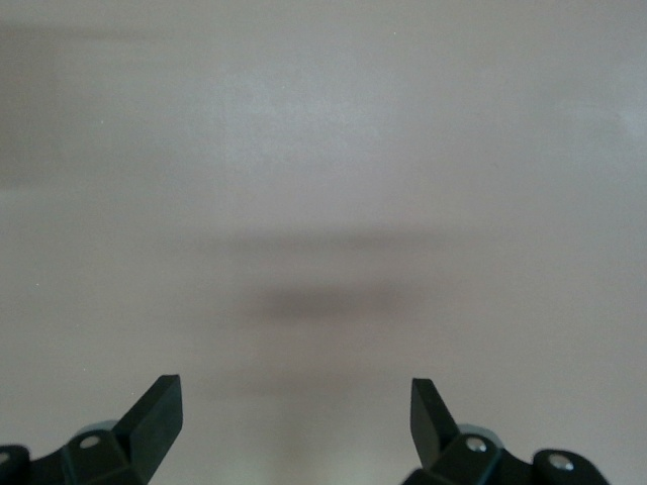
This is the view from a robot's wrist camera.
Which is further into the scene, the surface at column 582, row 52 or the surface at column 152, row 455? Answer: The surface at column 582, row 52.
Quick one: depth of the surface at column 341, row 307 in meters? Answer: 0.567 meters.
Compute the depth of the surface at column 499, row 404 in camera coordinates. In meters, please. Answer: 0.607 meters.
How far are the surface at column 499, row 404 and the surface at column 45, row 104 from each other in meters? Answer: 0.774 meters.
For the log: distance between the surface at column 341, row 307 and the surface at column 74, row 413 in meters? Answer: 0.427 meters.
What's the depth to the surface at column 187, row 162 in meters? Answer: 0.522 meters.
